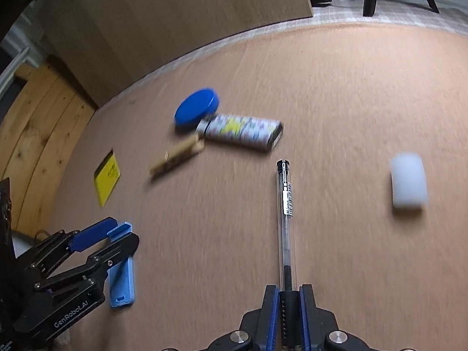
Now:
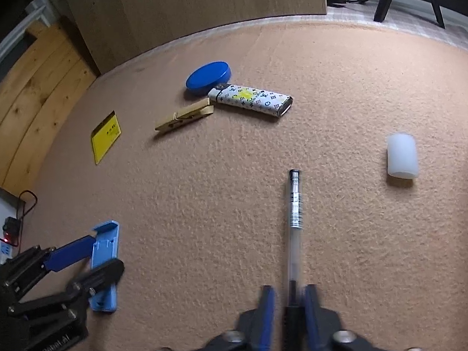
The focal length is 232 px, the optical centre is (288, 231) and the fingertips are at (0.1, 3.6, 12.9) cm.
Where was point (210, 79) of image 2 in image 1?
[198, 110]
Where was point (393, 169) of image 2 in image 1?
[399, 199]
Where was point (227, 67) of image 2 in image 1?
[214, 95]
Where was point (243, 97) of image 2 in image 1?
[231, 131]
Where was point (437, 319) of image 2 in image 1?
out of view
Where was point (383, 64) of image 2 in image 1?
[379, 67]
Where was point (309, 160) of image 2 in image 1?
[306, 198]
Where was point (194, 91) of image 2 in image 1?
[183, 126]
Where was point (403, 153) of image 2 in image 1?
[409, 177]
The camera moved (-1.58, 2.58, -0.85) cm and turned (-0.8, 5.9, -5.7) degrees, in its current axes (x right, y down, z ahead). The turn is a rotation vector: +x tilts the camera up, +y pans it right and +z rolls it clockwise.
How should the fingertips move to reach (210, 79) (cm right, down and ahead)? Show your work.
Same point in image 1: (198, 110)
Lens distortion: too large to triangulate
Depth by eye ~ 18.6 cm
Right of the camera ~ -7.8 cm
Down from the camera ~ -15.3 cm
From the fingertips = (right, down, depth) - fingertips = (-7.8, -15.3, 18.6) - (0.1, 3.6, 12.9) = (-7.9, -18.9, 5.7) cm
Would the fingertips close on that exact spot? no
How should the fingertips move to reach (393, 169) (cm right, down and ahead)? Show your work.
Same point in image 1: (399, 199)
Lens distortion: too large to triangulate
Depth by eye ~ 13.4 cm
Right of the camera ~ 6.7 cm
Down from the camera ~ -4.0 cm
From the fingertips = (right, down, depth) - fingertips = (6.7, -4.0, 13.4) - (0.1, 3.6, 12.9) = (6.6, -7.6, 0.5) cm
Would the fingertips close on that exact spot? no
